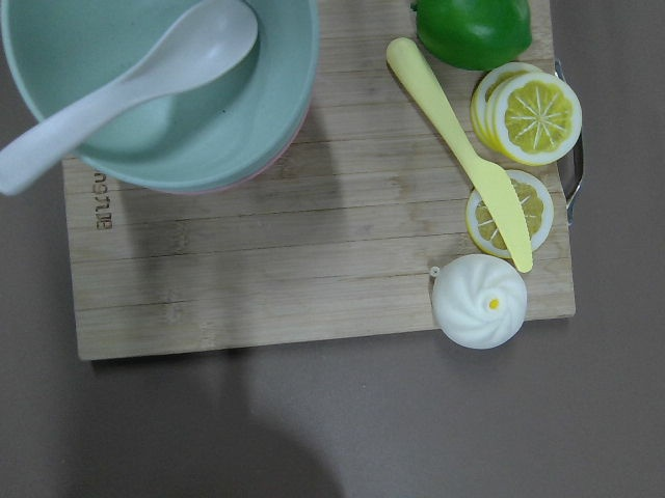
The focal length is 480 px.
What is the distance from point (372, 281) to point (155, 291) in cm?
14.3

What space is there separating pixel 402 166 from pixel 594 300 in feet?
0.548

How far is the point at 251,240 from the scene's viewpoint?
0.316 m

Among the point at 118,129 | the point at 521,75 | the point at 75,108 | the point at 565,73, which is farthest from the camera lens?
the point at 565,73

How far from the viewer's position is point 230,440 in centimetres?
32.8

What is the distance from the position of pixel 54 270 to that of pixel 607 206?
15.11 inches

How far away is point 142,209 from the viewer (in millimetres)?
313

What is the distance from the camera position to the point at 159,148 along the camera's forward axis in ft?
0.832

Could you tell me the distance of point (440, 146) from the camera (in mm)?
320

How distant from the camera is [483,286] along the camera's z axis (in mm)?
287

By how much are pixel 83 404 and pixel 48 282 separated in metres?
0.086

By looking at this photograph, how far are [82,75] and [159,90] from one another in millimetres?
41

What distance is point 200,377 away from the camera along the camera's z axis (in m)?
0.327

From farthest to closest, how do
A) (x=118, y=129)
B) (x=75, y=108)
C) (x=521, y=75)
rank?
(x=521, y=75) > (x=118, y=129) > (x=75, y=108)

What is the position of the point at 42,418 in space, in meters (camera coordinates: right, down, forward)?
(-0.196, 0.116, 0.322)

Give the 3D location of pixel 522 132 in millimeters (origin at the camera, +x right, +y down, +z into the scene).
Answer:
(121, -74, 307)

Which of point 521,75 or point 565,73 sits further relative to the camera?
point 565,73

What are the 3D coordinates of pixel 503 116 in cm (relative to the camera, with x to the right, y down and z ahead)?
(10.9, -8.4, 30.7)

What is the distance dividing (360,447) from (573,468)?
152mm

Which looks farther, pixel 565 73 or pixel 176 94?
pixel 565 73

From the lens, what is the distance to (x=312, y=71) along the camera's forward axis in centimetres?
21.5

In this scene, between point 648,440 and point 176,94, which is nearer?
point 176,94

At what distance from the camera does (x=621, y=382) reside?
339mm
